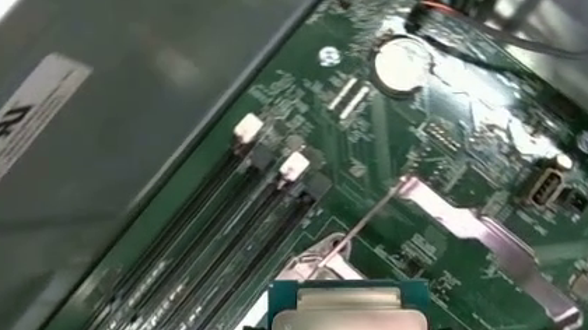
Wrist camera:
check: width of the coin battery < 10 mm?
no
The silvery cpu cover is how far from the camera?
That's 199 mm.
